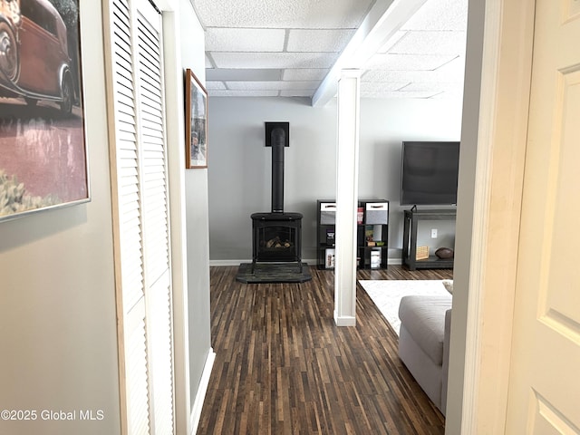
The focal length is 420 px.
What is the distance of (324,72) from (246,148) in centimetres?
210

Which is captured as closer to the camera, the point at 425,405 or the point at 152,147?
the point at 152,147

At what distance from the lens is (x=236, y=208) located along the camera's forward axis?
6.21 m

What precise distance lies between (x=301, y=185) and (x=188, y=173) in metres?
4.02

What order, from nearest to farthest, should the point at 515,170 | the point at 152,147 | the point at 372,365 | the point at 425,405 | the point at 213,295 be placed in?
the point at 515,170, the point at 152,147, the point at 425,405, the point at 372,365, the point at 213,295

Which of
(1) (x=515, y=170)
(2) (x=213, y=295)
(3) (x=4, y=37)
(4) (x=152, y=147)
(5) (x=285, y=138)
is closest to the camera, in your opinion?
(3) (x=4, y=37)

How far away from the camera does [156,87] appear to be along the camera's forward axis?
180cm

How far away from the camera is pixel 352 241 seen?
390 centimetres

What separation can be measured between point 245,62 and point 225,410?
113 inches

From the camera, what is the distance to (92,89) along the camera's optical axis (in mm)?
969

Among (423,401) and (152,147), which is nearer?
(152,147)

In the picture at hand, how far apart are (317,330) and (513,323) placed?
8.86ft

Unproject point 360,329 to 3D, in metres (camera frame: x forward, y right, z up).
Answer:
(3.86, 0.64, -1.02)

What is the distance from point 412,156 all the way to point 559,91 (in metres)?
5.04

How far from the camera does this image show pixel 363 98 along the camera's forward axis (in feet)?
19.9

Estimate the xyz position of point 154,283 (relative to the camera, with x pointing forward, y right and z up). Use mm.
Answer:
(1726, -553, -268)

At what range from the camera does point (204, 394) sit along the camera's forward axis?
2689 millimetres

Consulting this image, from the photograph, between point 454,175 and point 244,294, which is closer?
point 244,294

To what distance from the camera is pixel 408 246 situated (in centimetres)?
614

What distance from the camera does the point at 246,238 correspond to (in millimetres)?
6254

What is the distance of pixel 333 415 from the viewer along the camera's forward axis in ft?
8.26

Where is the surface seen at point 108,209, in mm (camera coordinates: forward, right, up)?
(1097, -472, 20)

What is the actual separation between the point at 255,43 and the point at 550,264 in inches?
107
